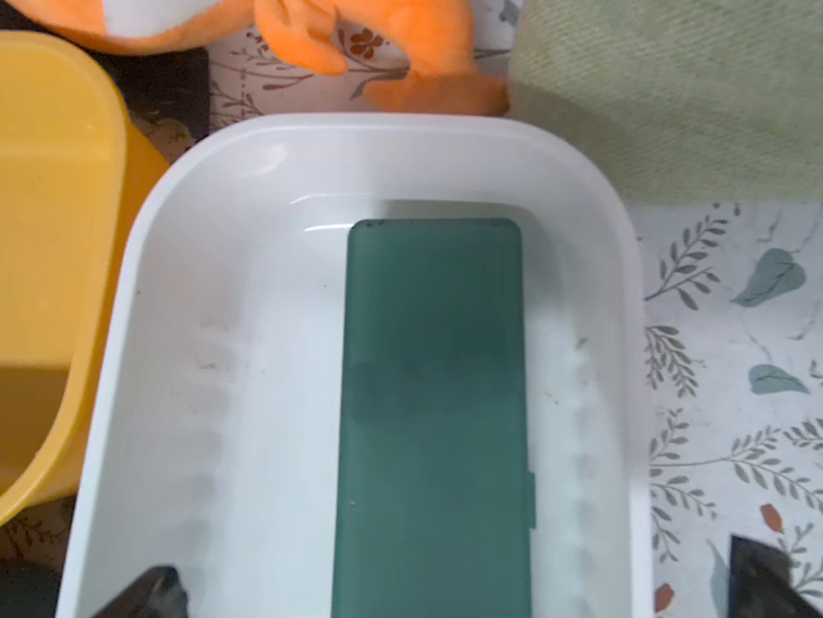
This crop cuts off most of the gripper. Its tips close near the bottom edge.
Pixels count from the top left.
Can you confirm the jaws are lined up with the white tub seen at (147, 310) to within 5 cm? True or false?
false

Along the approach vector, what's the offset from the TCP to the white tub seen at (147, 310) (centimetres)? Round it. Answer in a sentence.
The remaining forward travel before the fingers are even with the white tub seen at (147, 310) is 10 cm.

